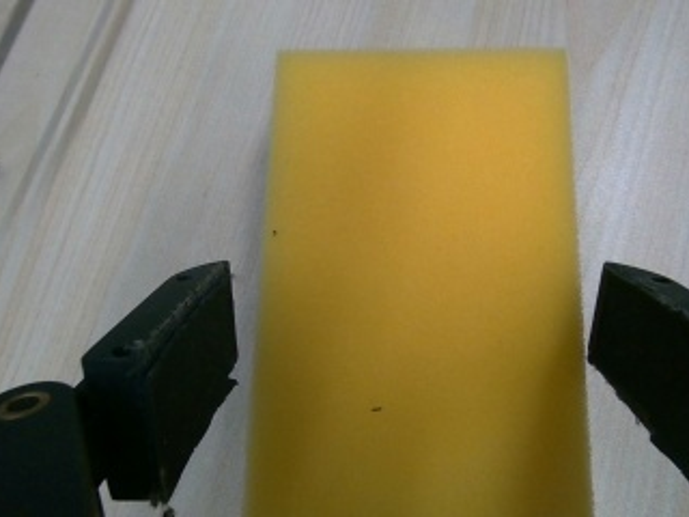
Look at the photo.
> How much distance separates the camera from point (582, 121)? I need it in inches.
That's 5.4 inches.
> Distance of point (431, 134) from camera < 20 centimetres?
Yes
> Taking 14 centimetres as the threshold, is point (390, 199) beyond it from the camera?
No
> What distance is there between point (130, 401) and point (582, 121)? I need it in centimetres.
roughly 13.8 centimetres
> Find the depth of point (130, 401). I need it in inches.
That's 2.6 inches.
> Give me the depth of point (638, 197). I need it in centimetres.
13.1 centimetres from the camera.
